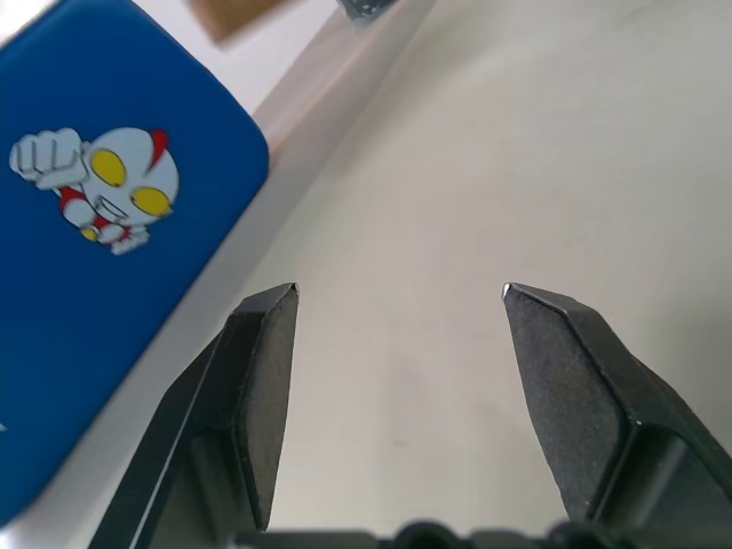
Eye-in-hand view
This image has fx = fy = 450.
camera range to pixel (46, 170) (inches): 9.1
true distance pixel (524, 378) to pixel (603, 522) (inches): 1.1
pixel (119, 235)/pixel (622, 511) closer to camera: pixel (622, 511)
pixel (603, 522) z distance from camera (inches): 2.6
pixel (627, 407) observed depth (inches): 2.4
